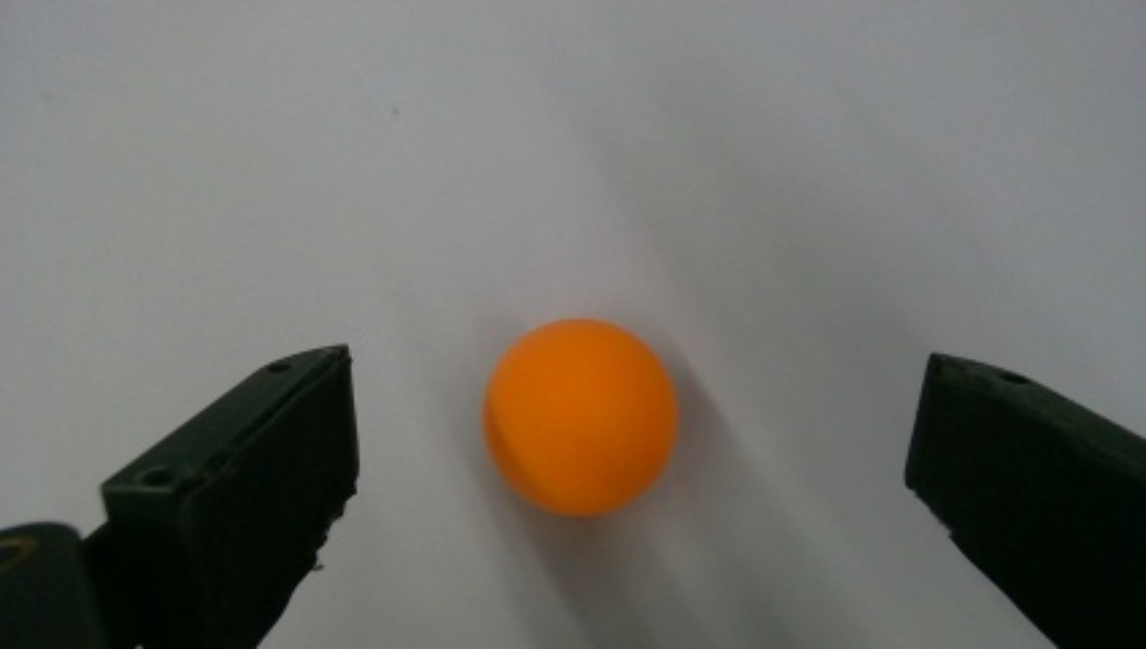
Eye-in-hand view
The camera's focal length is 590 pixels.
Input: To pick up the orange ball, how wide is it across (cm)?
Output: 4 cm
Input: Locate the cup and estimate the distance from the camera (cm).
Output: not in this picture
